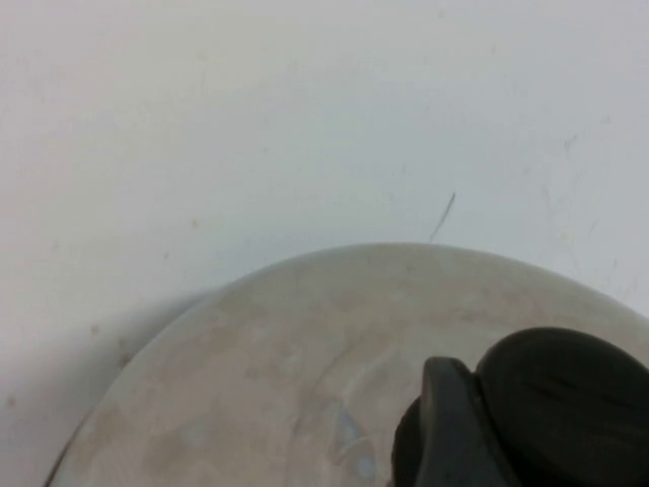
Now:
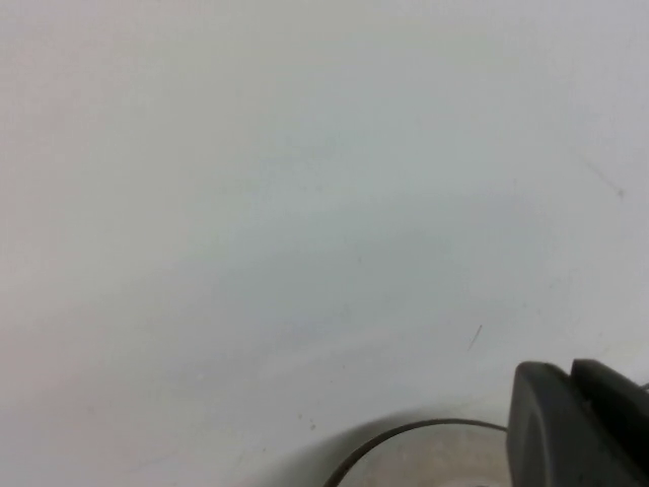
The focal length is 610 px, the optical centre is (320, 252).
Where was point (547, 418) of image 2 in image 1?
on the gripper
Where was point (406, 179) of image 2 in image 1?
out of view
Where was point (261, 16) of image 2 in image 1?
out of view
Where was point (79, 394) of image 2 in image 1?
out of view
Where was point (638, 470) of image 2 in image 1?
on the gripper
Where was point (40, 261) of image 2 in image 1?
out of view
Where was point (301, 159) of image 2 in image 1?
out of view
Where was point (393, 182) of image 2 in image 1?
out of view
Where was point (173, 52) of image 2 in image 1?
out of view
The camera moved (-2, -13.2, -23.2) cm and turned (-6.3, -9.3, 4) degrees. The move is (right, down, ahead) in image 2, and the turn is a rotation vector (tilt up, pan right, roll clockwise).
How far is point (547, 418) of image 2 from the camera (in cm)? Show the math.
In image 1: it moves with the camera, so can't triangulate
Estimated depth ≈ 8.9 cm
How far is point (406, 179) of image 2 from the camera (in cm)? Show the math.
In image 1: out of view, so can't triangulate
Estimated depth ≈ 36.2 cm
